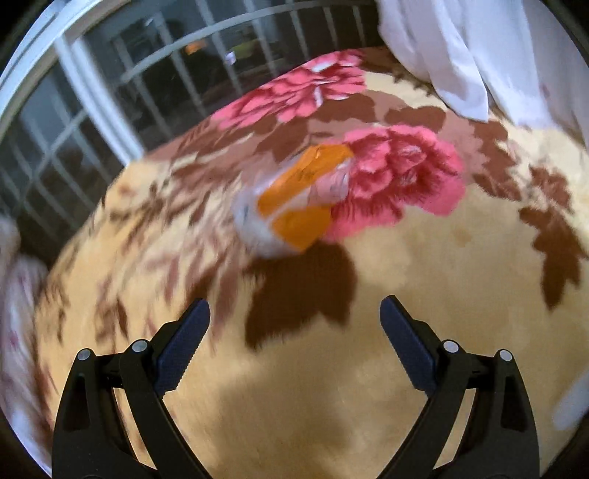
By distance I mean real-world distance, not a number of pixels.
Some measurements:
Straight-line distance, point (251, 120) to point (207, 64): 266 mm.
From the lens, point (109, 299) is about 203 mm away.
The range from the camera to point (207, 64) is 402 mm.
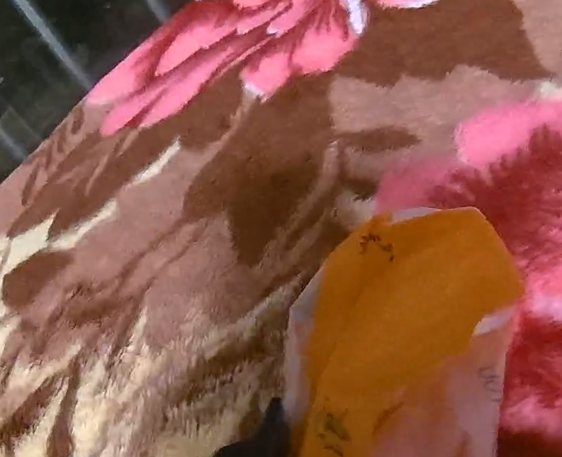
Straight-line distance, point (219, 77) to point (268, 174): 108 mm.
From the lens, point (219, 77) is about 264 mm away.
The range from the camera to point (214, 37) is 306 mm.
